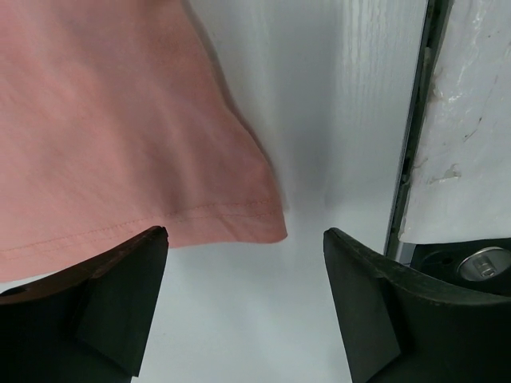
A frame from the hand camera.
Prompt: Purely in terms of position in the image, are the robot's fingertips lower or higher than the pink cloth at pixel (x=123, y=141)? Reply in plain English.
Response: In the image, the robot's fingertips appear lower than the pink cloth at pixel (x=123, y=141).

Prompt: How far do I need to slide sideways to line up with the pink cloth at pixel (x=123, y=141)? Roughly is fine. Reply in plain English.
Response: Laterally, the pink cloth lies away from the gripper tips by 5 cm to the left.

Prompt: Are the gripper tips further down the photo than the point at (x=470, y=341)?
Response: No.

